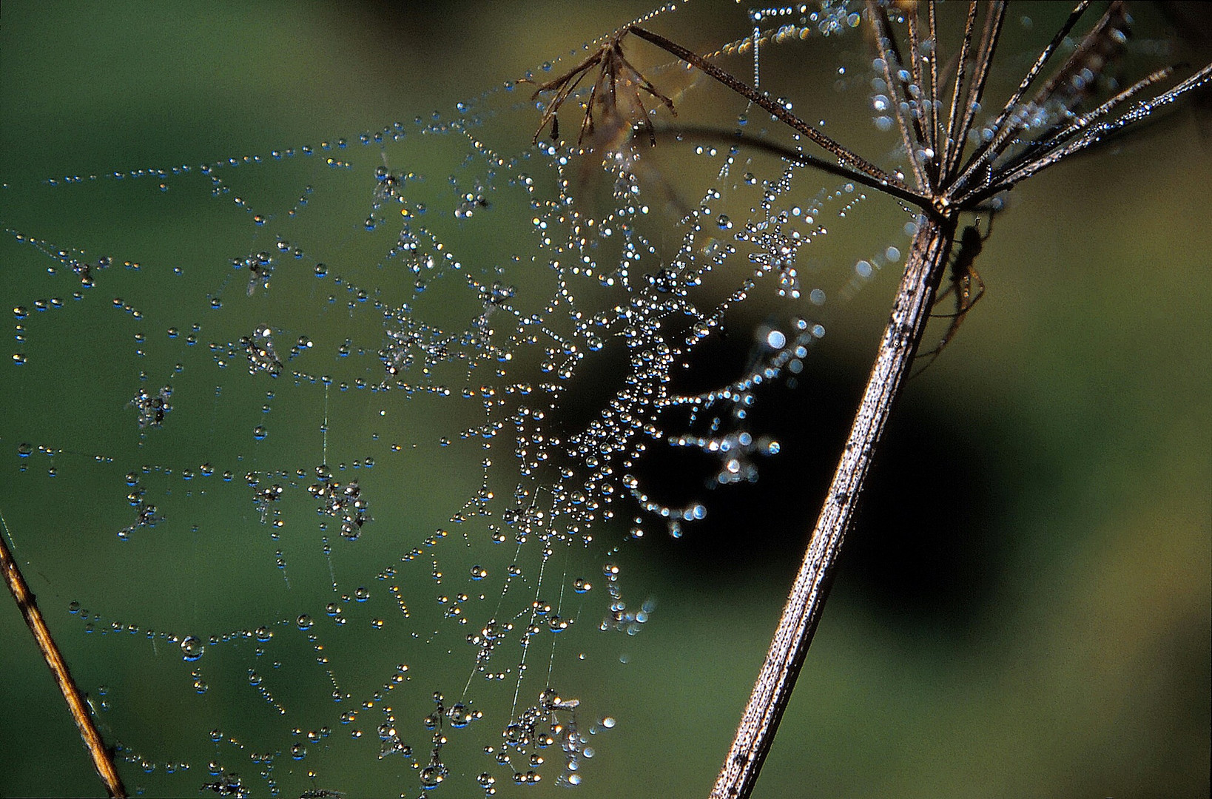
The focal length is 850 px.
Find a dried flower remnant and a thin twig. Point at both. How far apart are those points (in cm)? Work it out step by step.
Dried flower remnant: pixel (604, 97), depth: about 9.5 cm
Thin twig: pixel (773, 110), depth: about 7.8 cm
Gap across the image: about 1.7 cm
Depth gap = 9.5 - 7.8 = 1.7 cm
Total distance = sqrt(gap across the image^2 + depth gap^2) = sqrt(1.7^2 + 1.7^2) = 2.4 cm
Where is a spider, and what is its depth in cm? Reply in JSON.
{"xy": [960, 286], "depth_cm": 9.5}
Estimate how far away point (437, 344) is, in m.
0.138
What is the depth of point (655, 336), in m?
0.136
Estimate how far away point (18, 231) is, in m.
0.141
